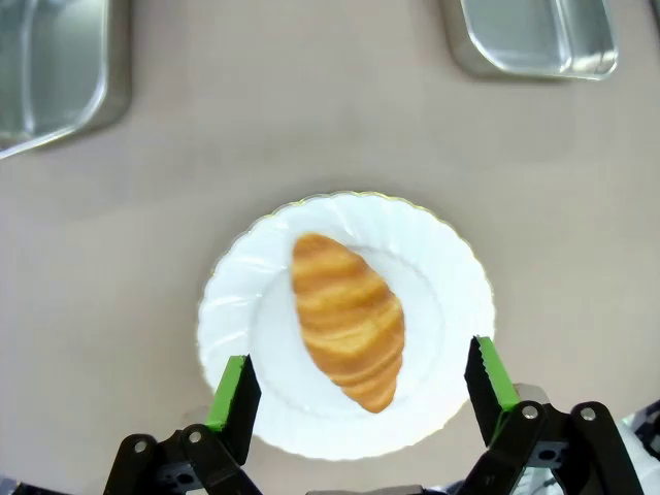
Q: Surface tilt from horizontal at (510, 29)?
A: 1°.
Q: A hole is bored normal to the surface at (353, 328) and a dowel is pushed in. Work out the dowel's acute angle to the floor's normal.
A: 18°.
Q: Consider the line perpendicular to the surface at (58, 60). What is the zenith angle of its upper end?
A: 1°.
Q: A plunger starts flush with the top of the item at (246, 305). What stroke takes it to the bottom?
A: 1 cm.
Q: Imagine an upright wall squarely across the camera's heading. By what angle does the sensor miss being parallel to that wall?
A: 77°.
